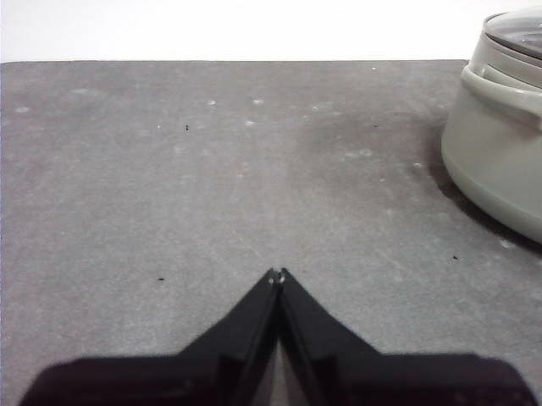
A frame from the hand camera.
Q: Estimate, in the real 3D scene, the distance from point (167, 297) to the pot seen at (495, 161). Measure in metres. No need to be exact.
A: 0.26 metres
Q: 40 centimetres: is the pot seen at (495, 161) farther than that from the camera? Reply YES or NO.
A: NO
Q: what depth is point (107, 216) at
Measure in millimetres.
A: 323 millimetres
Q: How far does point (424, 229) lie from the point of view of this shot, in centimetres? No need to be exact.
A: 32 centimetres
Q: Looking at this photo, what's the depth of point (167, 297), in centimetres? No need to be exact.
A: 26 centimetres
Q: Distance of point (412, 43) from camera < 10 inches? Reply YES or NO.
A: NO
